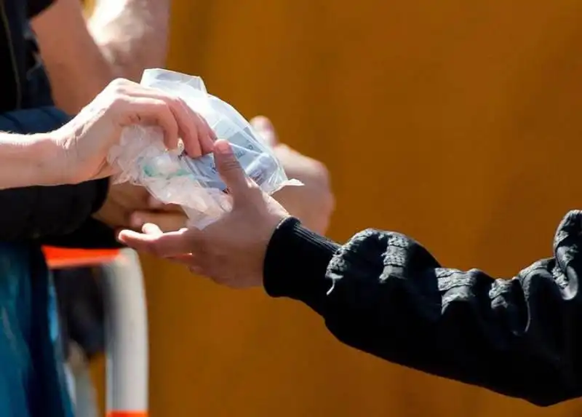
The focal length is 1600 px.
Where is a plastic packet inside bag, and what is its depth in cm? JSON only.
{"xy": [186, 169], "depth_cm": 162.3}
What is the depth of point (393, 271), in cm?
162.7
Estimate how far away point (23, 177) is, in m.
1.515
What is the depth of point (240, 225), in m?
1.660
